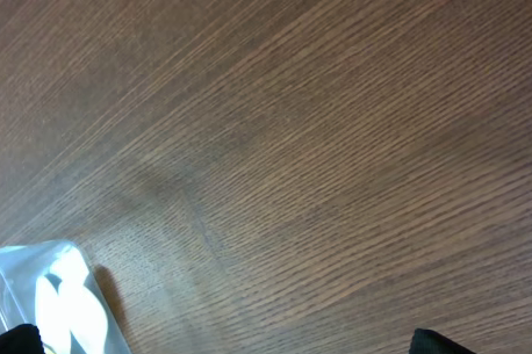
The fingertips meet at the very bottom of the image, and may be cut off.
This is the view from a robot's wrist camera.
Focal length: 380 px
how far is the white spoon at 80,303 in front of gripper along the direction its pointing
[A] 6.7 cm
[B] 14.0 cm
B

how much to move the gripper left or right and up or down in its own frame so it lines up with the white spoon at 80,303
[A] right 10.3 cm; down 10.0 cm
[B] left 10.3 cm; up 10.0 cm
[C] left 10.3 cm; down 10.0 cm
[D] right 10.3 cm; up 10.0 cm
C

